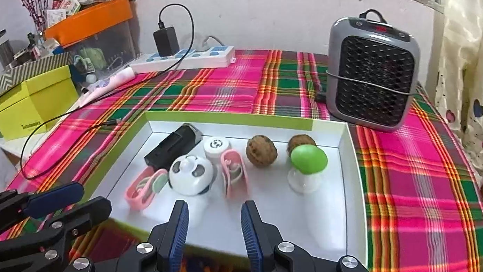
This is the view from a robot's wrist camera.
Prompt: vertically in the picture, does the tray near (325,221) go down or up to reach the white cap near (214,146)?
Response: up

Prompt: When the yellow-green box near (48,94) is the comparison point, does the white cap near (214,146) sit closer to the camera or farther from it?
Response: closer

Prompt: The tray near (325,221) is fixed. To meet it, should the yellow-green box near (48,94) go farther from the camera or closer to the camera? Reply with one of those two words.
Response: closer

